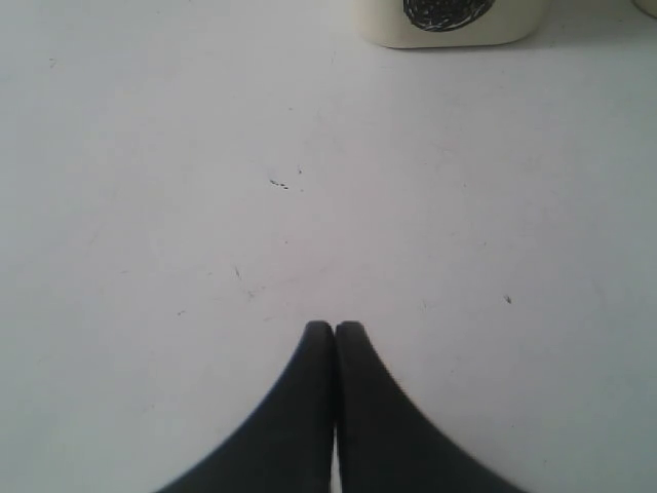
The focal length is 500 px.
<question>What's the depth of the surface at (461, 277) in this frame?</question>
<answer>Roughly 0.256 meters.</answer>
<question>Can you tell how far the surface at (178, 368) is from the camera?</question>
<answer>Roughly 0.232 meters.</answer>
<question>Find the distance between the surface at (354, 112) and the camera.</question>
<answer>Roughly 0.361 meters.</answer>
